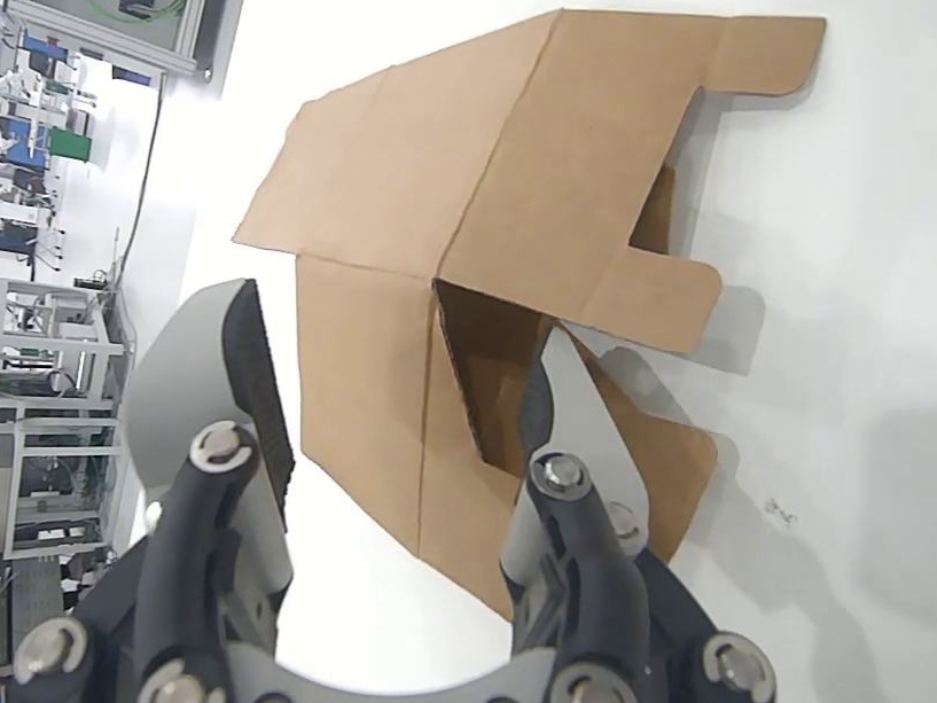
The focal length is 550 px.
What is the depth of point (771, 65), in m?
0.114
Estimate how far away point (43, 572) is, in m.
3.781
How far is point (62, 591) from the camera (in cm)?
374.6
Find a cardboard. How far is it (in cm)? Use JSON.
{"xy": [475, 192], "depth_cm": 14.1}
